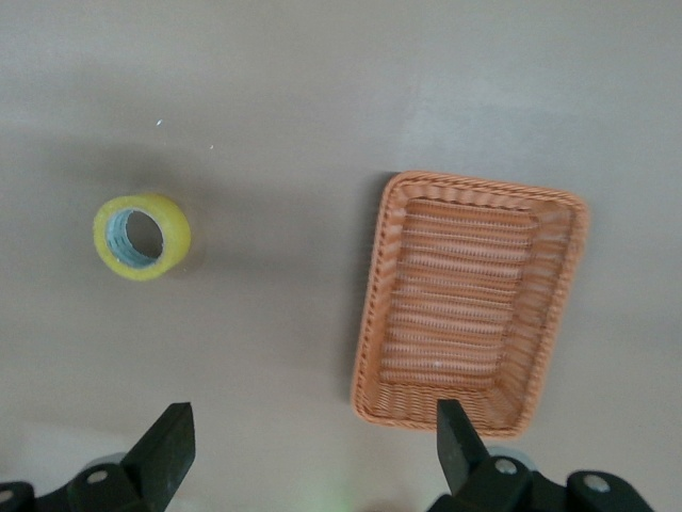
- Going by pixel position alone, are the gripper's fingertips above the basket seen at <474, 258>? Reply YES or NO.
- NO
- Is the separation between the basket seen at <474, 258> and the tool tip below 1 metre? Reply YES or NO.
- YES
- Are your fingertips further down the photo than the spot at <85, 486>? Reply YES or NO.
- NO
